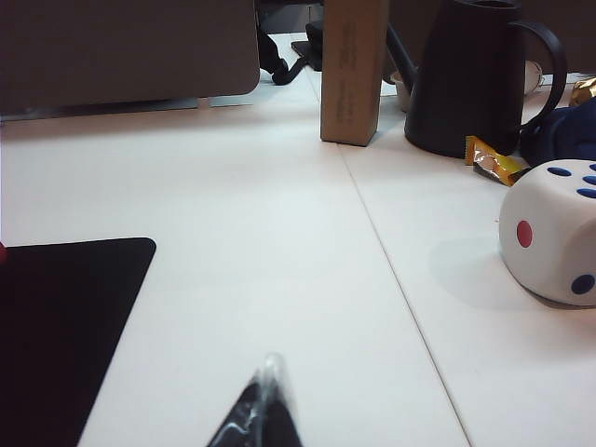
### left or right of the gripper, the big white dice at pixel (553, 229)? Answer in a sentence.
To line up with the big white dice at pixel (553, 229), the gripper must shift right.

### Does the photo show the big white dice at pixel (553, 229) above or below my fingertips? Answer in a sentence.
The big white dice at pixel (553, 229) appears above the fingertips in the photo.

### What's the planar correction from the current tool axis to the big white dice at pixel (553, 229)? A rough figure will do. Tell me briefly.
You'd move 7in to the right and 3in down.

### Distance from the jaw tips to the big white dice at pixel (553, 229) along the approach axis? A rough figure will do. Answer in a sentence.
Along the gripper's pointing direction, the big white dice at pixel (553, 229) lies ahead of the fingertips by 7in.

